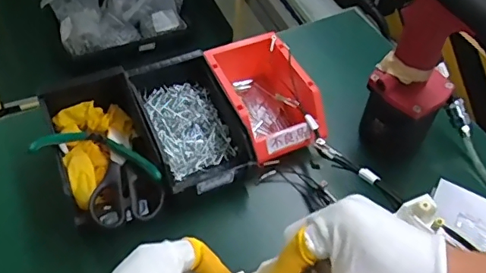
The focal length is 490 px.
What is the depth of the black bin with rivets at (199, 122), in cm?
59.2
